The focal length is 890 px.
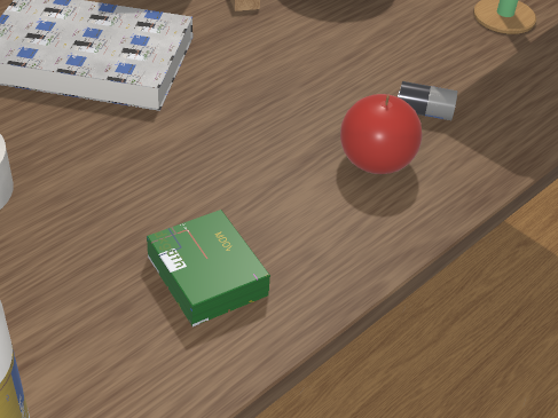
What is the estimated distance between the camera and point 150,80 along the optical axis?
0.947 metres

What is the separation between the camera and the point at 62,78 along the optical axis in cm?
95.5

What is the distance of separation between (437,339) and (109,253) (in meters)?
0.849

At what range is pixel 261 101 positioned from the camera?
98.3 centimetres

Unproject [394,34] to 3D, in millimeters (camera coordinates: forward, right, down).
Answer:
(1094, 142, -214)

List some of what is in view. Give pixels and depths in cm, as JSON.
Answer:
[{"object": "box", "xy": [207, 267], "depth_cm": 76.4}]

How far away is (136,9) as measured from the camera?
1.043 m

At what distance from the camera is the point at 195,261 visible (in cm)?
76.8

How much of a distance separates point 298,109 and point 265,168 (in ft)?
0.349

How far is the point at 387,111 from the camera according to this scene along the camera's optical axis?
0.861m

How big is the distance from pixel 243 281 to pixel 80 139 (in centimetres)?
27.3

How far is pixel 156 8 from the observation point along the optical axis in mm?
1103

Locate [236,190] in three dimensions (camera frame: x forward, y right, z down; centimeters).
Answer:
(87.7, -4.2, -1.8)

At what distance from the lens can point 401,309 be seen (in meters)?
1.562
